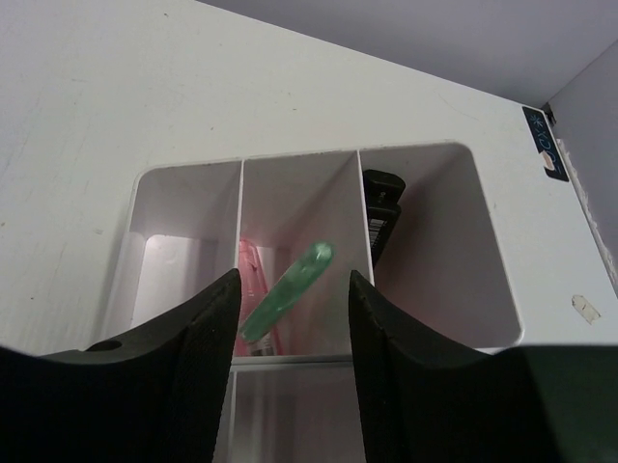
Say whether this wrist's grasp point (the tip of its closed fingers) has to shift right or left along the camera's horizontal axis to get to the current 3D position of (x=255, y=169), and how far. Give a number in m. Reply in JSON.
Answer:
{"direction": "left", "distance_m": 0.020}

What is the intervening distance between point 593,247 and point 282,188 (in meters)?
0.371

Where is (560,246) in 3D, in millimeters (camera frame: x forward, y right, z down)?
(377, 253, 9)

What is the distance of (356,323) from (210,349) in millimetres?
47

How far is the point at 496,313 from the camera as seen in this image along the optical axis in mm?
143

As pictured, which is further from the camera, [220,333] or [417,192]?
[417,192]

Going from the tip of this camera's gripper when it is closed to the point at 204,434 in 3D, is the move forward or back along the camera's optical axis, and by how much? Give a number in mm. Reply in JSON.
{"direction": "back", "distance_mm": 47}

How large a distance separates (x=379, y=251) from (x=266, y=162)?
0.238ft

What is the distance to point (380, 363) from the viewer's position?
0.279 ft

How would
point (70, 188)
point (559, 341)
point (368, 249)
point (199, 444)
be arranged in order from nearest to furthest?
point (199, 444) → point (368, 249) → point (70, 188) → point (559, 341)

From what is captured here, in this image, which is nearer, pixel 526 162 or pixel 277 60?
pixel 277 60

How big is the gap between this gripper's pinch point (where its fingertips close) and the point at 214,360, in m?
0.047

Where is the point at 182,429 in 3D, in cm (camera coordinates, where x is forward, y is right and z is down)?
(8.5, -2.8, 4.3)

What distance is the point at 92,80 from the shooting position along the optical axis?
0.281 m

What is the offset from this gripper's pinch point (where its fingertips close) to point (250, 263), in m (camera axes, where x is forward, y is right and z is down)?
(0.092, -0.031, 0.000)

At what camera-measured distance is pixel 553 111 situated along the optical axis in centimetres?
51.7

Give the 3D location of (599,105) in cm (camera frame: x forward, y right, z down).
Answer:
(45.7, 35.5, -16.1)

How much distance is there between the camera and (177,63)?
316 millimetres

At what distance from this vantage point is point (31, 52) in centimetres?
27.4

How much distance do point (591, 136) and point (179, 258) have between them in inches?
19.87

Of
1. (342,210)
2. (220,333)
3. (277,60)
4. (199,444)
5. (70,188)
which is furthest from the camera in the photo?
(277,60)

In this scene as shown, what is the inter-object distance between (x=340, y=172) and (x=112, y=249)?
0.489ft

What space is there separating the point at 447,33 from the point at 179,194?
1.281 ft

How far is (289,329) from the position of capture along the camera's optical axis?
0.225m

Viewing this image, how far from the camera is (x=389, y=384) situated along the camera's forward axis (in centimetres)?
7.6

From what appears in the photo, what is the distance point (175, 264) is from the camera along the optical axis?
238mm
